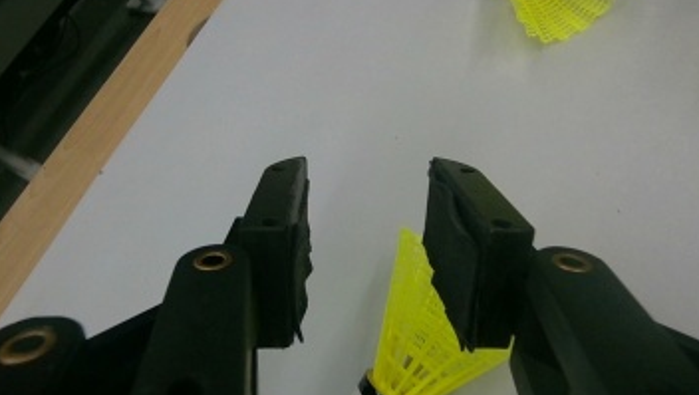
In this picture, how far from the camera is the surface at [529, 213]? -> About 198 mm
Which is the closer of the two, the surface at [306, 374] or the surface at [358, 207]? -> The surface at [306, 374]
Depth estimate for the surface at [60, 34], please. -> About 1602 mm
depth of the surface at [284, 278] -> About 82 mm
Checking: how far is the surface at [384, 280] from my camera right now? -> About 204 mm
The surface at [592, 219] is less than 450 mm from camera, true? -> Yes
